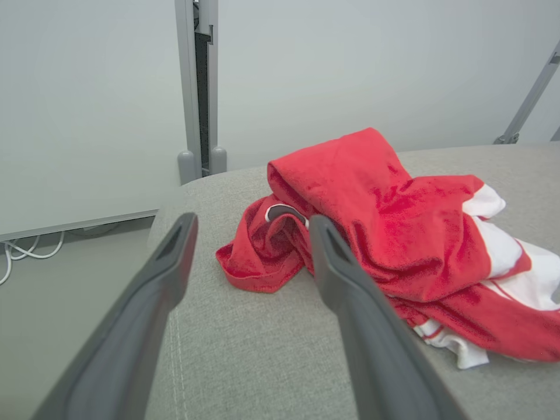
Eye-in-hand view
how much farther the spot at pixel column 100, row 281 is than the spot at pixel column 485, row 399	0.436 metres
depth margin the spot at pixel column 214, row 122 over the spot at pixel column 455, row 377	0.435 metres
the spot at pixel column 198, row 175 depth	0.705 metres
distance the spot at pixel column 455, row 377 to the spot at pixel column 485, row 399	0.020 metres
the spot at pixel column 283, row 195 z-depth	0.234 metres
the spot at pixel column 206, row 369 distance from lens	0.201 metres
